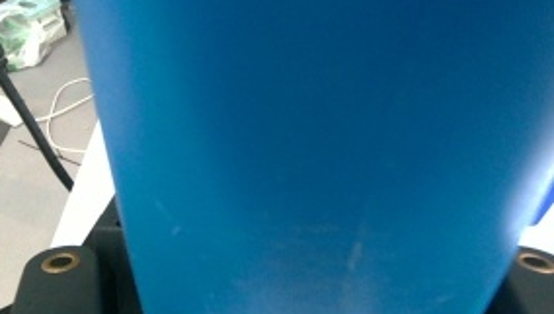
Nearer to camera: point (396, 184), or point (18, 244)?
point (396, 184)
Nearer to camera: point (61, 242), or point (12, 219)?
point (61, 242)
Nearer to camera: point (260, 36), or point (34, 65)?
point (260, 36)
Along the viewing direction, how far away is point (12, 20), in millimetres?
roughly 2172 mm
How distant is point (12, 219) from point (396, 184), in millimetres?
roughly 1452 mm
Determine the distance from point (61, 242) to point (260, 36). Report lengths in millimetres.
roughly 348 mm
